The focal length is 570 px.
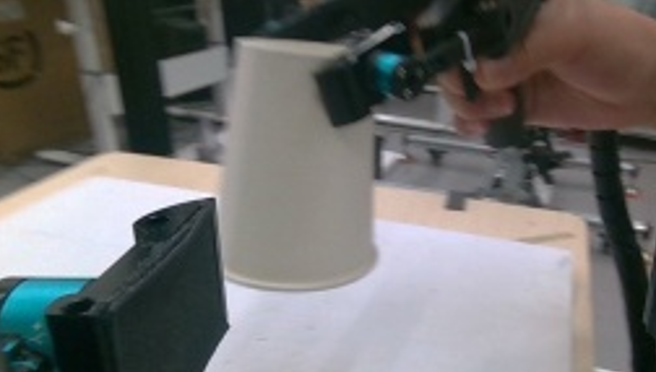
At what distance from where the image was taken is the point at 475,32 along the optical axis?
0.687 feet

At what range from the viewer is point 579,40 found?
9.87 inches

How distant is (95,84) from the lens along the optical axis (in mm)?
2220

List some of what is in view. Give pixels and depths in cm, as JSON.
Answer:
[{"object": "held cup", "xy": [295, 175], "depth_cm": 21.9}]

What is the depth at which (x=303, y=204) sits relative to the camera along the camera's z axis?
8.70 inches

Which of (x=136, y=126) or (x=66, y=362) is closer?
(x=66, y=362)

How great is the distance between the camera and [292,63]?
211mm

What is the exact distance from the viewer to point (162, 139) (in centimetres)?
148.7

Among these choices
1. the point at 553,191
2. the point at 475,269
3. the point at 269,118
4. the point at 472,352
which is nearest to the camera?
the point at 269,118

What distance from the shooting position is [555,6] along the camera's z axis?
244mm

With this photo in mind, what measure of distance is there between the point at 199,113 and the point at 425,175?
3.945 ft

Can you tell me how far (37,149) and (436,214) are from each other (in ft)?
7.827

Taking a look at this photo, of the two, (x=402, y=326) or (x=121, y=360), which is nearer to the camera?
(x=121, y=360)

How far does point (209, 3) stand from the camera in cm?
276.1

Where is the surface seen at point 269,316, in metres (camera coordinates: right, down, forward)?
(-0.040, 0.091, 0.395)

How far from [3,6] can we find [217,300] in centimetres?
264.4

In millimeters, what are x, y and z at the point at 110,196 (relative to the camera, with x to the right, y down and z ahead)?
(-217, 12, 594)

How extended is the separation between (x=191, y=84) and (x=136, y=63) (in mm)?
1163
